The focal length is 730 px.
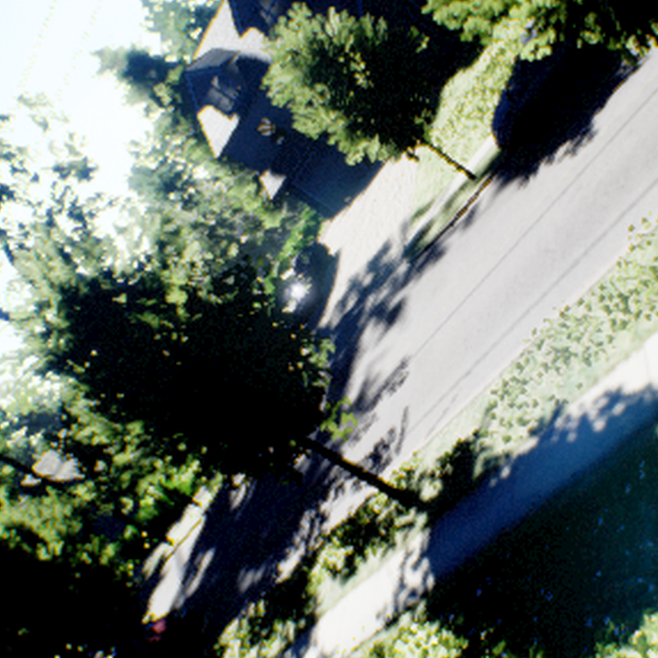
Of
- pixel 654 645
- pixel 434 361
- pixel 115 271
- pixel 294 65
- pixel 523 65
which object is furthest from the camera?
pixel 294 65

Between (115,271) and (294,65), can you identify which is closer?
(115,271)

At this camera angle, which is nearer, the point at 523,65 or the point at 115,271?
the point at 115,271

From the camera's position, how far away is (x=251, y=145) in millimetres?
40052

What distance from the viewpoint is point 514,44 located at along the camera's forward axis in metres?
24.1

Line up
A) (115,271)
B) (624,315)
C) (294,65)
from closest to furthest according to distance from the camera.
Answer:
(624,315) → (115,271) → (294,65)

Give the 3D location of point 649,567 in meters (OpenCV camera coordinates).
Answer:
(2.62, 1.94, 5.72)

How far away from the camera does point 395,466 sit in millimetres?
13032

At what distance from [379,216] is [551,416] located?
2148cm

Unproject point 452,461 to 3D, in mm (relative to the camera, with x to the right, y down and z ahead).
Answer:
(1834, 1916, 10528)

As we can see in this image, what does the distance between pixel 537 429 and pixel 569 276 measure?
9.78 ft

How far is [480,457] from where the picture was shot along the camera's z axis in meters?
9.81

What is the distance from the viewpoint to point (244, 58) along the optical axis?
39.0 m

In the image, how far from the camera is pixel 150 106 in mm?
69226

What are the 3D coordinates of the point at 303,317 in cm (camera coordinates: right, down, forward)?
(-85, -50, 3047)

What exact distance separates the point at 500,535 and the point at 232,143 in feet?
115

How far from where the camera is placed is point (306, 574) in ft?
44.9

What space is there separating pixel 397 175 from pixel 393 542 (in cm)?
2147

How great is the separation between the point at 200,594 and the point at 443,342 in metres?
11.7

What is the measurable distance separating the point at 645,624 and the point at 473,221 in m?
13.3

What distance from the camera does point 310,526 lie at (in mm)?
15712

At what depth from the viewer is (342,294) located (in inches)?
1118
